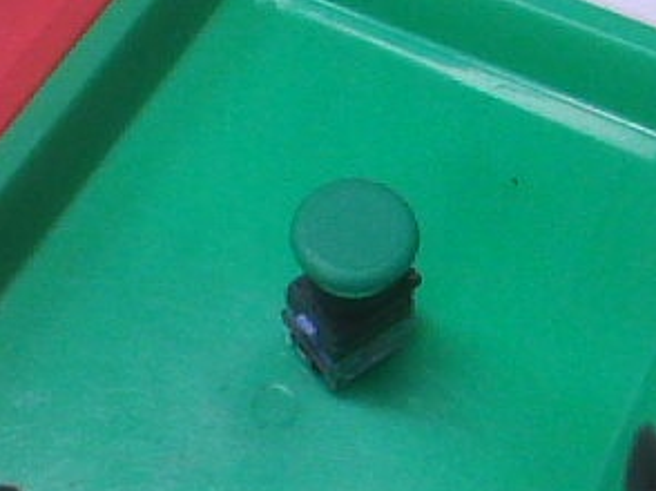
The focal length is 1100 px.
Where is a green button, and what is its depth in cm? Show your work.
Pixel: (351, 233)
Edges: (300, 264), (410, 210)
Size in the image = √((410 − 300)² + (264 − 210)²) = 123 px
Actual size ≈ 3.6 cm
Depth = focal length × actual size ÷ size in the image = 1100 × 3.6 ÷ 123 = 32.2 cm
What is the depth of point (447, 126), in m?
0.426
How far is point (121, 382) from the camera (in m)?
0.372
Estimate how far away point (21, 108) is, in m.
0.393
